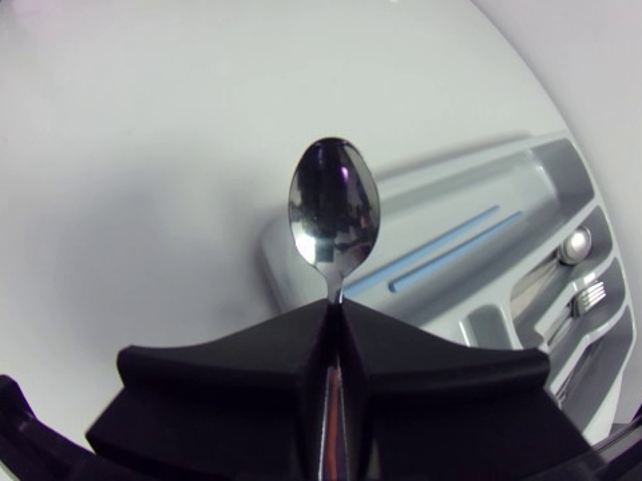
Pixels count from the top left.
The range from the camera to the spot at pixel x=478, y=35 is 35.7 centimetres.
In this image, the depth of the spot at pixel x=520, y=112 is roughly 32.0 centimetres.
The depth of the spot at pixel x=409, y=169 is 23.0 centimetres.
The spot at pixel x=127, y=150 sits 17.1 centimetres from the camera.
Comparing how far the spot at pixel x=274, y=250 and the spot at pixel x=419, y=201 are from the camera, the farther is the spot at pixel x=419, y=201.
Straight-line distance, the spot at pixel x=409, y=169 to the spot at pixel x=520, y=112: 24.7 centimetres.
